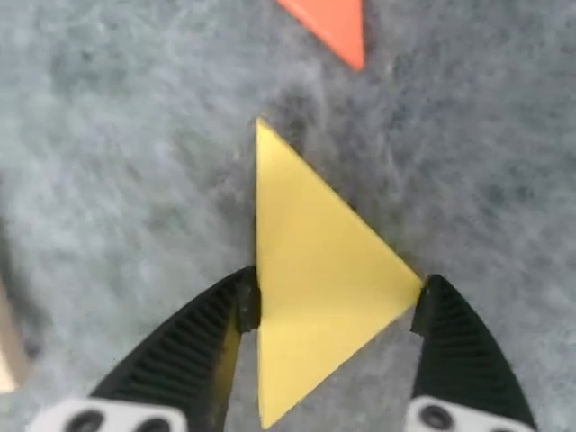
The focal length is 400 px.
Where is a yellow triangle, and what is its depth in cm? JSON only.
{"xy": [335, 285], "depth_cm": 11.4}
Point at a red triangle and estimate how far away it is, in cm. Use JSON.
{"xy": [335, 20], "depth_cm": 9.1}
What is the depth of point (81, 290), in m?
0.13
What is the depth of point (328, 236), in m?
0.11
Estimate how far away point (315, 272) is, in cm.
11.2
